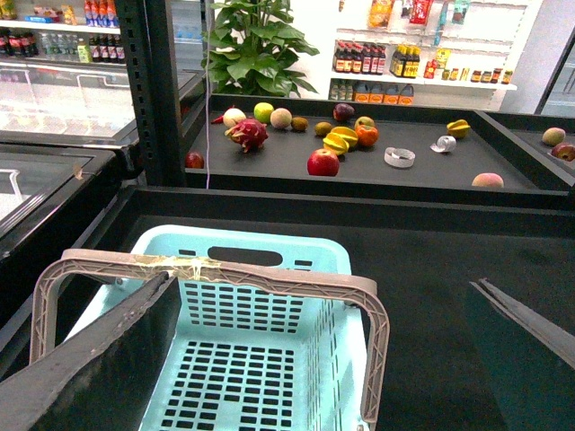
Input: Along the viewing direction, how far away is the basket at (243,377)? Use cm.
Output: 53.9 centimetres
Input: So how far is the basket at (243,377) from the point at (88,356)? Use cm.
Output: 51.9 centimetres
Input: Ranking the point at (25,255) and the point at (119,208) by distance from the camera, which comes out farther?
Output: The point at (119,208)
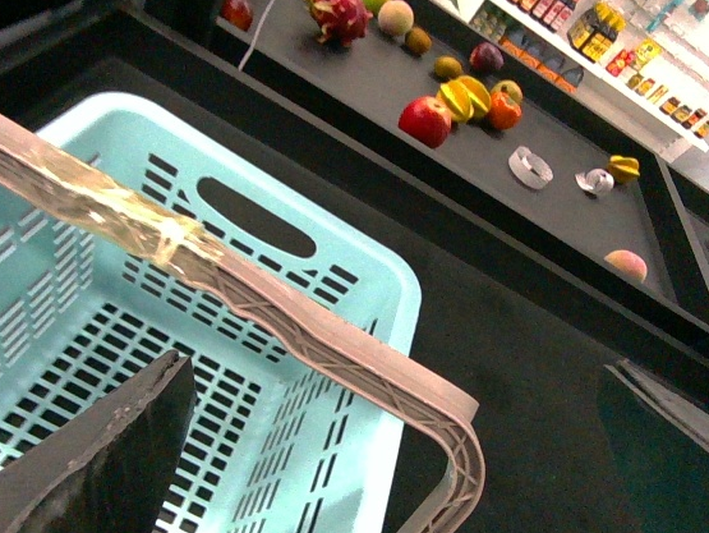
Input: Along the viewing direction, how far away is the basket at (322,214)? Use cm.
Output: 40.8 centimetres
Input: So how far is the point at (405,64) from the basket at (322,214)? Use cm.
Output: 89.6 centimetres
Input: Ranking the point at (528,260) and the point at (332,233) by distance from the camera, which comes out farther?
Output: The point at (528,260)
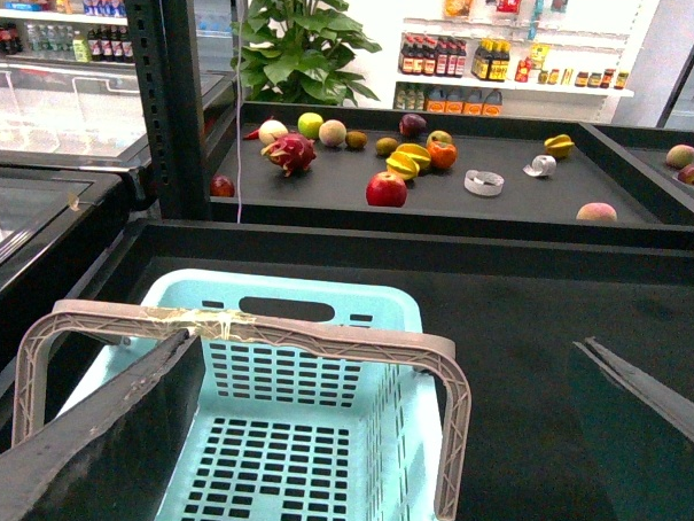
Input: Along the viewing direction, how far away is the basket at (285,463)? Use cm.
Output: 53.7 centimetres
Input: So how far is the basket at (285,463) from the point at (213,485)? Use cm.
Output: 8.3 centimetres
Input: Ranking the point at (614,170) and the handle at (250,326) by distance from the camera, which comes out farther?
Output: The point at (614,170)
